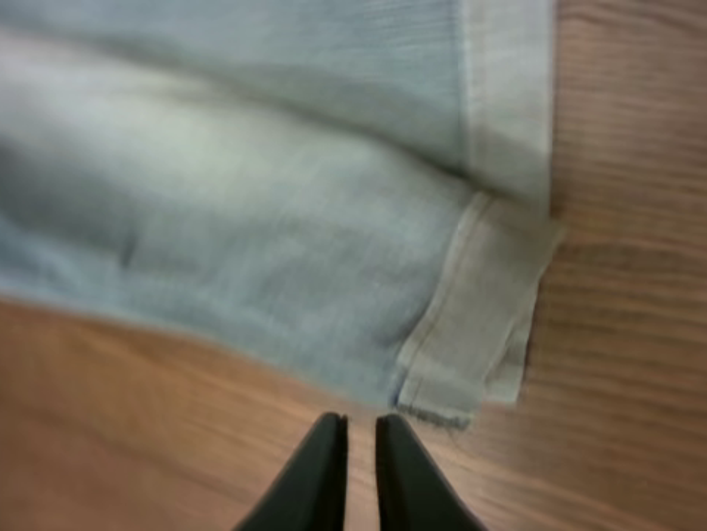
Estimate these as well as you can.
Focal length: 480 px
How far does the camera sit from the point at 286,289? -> 240 mm
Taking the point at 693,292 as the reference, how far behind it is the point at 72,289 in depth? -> 101 mm
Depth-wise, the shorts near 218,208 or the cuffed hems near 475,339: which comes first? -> the cuffed hems
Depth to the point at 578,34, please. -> 182 mm
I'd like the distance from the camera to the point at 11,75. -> 262 mm
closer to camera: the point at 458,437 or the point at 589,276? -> the point at 589,276
